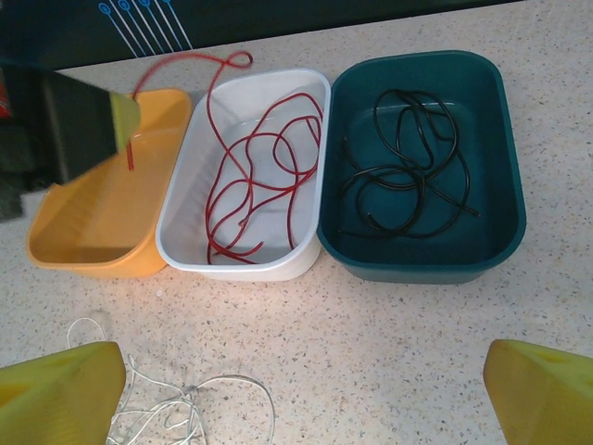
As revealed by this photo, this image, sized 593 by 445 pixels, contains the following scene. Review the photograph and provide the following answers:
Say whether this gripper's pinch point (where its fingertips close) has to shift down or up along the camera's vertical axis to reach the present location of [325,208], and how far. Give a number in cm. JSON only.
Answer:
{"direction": "up", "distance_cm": 5.1}

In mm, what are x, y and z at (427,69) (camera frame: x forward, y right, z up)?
(385, 139, 168)

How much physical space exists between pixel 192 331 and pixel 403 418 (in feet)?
0.690

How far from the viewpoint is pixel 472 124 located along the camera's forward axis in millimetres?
387

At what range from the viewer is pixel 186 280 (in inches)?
15.48

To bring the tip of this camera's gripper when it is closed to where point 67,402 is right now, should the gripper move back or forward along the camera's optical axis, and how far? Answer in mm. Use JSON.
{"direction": "back", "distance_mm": 20}

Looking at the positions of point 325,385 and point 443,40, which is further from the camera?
point 443,40

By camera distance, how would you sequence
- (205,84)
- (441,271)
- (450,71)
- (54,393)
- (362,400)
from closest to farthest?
1. (54,393)
2. (441,271)
3. (362,400)
4. (450,71)
5. (205,84)

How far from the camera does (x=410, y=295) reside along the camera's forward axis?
1.078 ft

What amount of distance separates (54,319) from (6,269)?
124 millimetres

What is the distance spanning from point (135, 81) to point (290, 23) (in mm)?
272

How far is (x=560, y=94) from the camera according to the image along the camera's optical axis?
391 millimetres

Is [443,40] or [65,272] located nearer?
[65,272]

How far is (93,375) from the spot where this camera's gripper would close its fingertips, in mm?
49

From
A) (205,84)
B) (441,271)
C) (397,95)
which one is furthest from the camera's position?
(205,84)

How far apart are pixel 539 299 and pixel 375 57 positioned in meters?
0.359

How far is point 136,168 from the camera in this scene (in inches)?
19.38

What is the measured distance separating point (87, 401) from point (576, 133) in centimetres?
45.5

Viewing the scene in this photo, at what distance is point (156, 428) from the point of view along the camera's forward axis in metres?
0.326

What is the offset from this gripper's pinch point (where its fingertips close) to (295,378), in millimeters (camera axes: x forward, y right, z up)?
(225, -4, -99)

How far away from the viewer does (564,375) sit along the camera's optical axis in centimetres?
7.0

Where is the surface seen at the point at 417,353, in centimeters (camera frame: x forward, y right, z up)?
(30.4, 10.1, -10.7)

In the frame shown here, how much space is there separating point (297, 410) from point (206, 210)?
0.233m

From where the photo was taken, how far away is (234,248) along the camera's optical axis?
1.280 ft

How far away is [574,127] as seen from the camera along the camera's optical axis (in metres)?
0.368

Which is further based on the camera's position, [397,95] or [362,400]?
[397,95]

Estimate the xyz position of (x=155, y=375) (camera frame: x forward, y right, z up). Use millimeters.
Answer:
(350, -139, -145)
